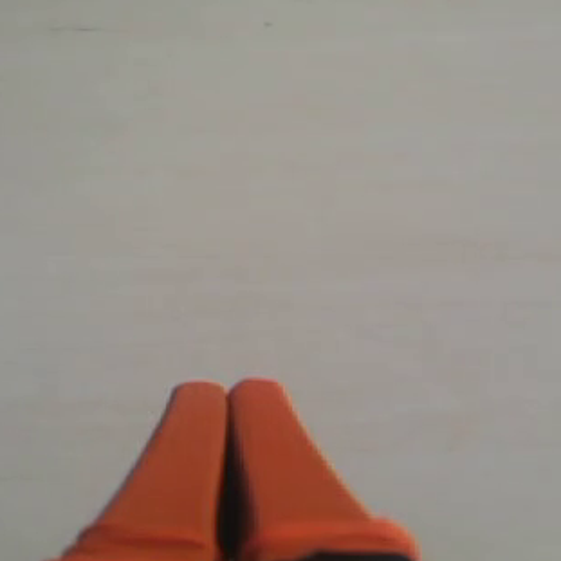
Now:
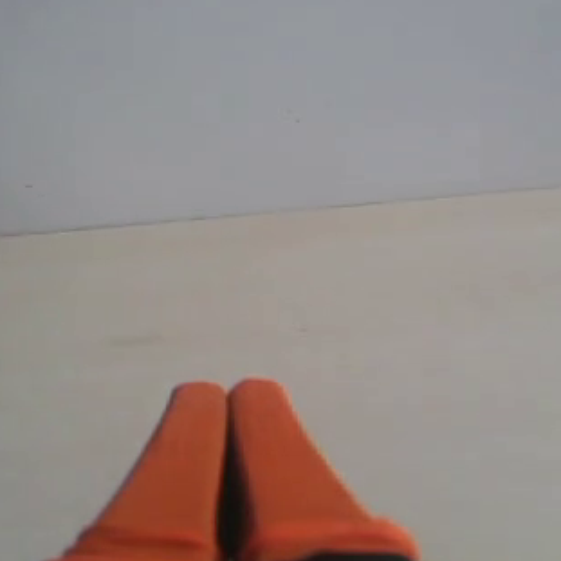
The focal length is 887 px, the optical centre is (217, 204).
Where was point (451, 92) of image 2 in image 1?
out of view
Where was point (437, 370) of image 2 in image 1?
[406, 63]
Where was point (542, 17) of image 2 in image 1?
out of view
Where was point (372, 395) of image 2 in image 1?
[335, 84]
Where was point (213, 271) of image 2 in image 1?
out of view
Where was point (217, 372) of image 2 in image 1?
[168, 59]
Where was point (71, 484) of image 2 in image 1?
[4, 153]
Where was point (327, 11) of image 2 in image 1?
out of view
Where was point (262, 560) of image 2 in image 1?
on the gripper
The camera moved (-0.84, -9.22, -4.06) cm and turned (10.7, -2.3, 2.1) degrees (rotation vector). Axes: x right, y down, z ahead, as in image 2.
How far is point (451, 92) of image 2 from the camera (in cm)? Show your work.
Same point in image 1: out of view, so can't triangulate
Depth by eye ≈ 65.3 cm
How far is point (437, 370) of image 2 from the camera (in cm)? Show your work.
Same point in image 1: (406, 63)
Lens distortion: small
Without the rotation = (406, 63) rotated by (-10.7, 2.3, -2.1) degrees = (439, 222)
Shift in y = 222 − 370 = -148 px
Pixels from centre = 222 − 204 = 18 px
Depth = (focal length × move down − pixels from centre × move ahead) / shift = (887 × (-9.22) − 18 × (-4.06)) / (-148) = (-8178.14 − (-73.08)) / (-148) = -8105.06 / (-148) = 54.8 cm
